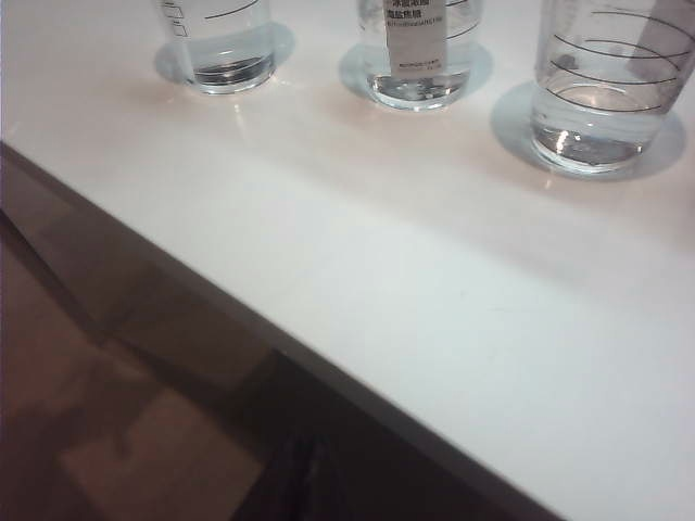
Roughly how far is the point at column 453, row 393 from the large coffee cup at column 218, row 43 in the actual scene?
25.9 cm

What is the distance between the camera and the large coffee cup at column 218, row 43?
31.4 cm

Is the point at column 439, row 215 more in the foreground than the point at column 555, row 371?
nope

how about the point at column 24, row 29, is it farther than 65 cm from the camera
nope

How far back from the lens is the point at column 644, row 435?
16.5 cm

